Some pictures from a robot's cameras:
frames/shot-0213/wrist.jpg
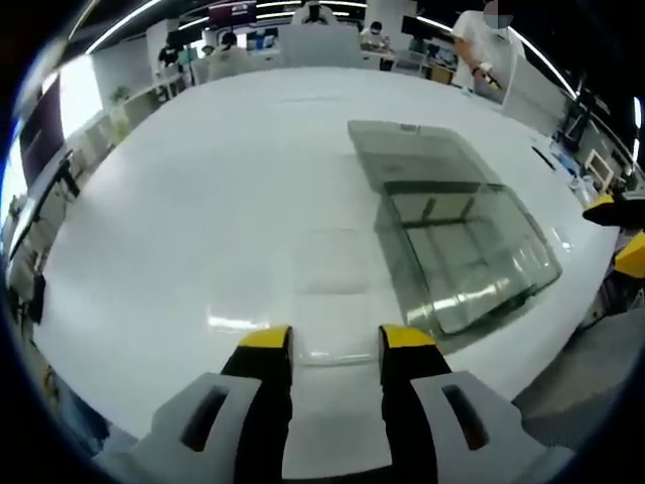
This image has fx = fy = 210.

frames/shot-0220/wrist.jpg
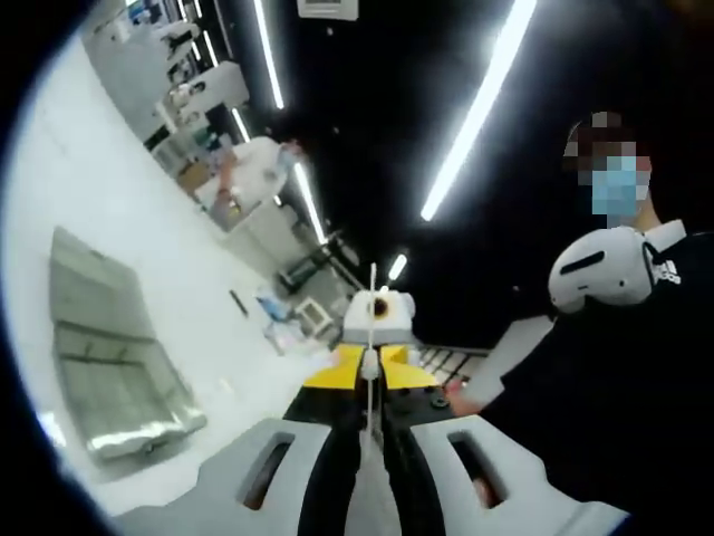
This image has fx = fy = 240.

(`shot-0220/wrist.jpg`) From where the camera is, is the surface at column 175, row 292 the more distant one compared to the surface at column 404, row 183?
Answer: no
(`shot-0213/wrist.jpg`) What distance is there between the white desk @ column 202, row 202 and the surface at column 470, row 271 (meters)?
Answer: 0.282 m
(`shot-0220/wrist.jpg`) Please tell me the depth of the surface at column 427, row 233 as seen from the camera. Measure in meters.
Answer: 3.487 m
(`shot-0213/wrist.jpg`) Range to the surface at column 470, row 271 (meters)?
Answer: 0.163 m
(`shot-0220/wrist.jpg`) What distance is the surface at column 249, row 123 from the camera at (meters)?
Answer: 3.808 m
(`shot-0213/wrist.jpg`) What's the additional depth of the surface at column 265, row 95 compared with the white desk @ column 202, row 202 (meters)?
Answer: 0.248 m
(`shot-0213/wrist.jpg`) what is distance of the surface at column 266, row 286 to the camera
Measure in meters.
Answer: 0.152 m
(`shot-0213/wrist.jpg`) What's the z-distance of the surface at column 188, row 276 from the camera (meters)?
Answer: 0.151 m
